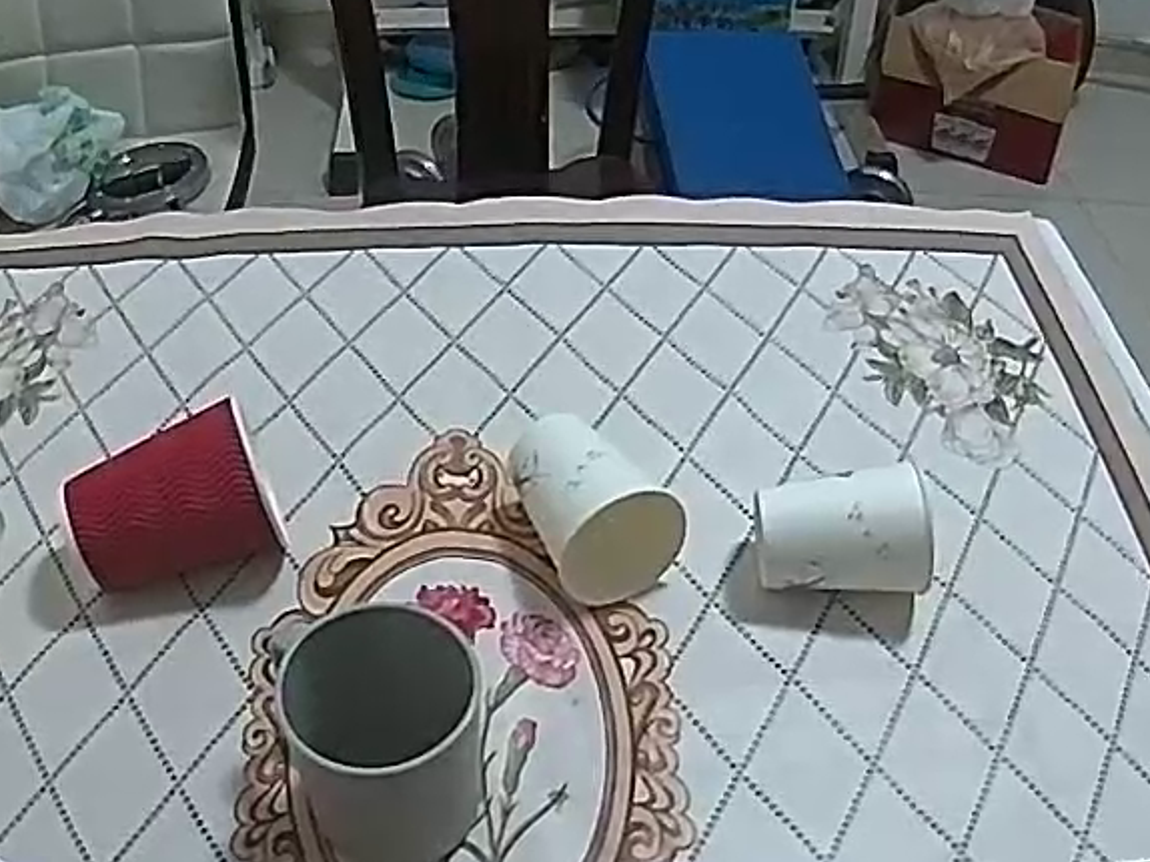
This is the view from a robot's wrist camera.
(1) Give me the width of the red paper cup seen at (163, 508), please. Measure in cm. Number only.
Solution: 7.4
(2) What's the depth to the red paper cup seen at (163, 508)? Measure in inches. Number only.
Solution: 23.9
